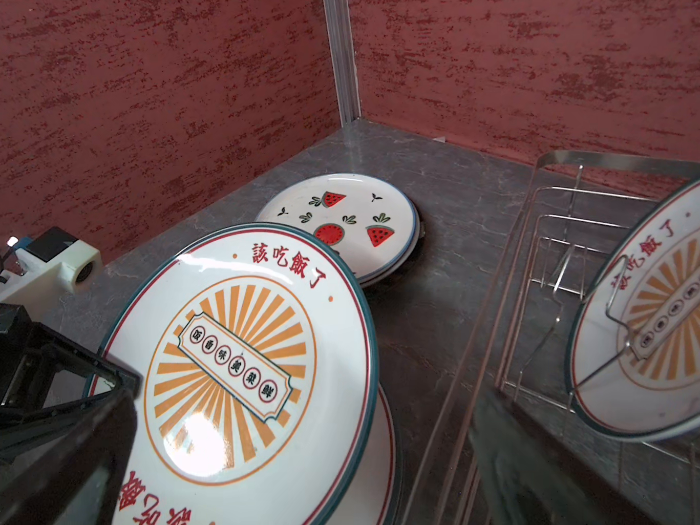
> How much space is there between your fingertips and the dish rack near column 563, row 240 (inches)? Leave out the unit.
14.9
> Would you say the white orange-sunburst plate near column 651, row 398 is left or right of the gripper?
right
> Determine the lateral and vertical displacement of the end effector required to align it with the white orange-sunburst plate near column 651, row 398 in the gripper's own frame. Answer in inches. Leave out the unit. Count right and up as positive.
[7.8, -3.4]
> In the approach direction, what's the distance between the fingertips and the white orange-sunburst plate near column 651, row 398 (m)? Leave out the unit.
0.065
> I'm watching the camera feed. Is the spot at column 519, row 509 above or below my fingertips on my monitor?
below
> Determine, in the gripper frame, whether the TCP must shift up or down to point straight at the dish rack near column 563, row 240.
down
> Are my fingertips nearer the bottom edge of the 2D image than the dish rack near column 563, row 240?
yes
